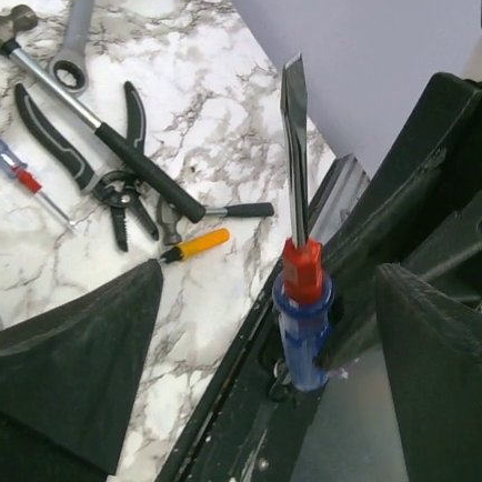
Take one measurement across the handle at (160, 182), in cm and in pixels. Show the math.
Real size ≈ 12.5 cm
Opposite edges: (98, 127), (200, 218)
Size in the image = sqrt((200 - 98)^2 + (218 - 127)^2) = 137 px
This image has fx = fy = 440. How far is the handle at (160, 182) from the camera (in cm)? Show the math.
Distance = focal length * real size / size in the image = 440 * 12.5 / 137 = 40.1 cm
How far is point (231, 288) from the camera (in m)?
0.486
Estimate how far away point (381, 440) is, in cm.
61.1
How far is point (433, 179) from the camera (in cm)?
19.7
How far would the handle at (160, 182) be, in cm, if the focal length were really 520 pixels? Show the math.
Distance = focal length * real size / size in the image = 520 * 12.5 / 137 = 47.4 cm
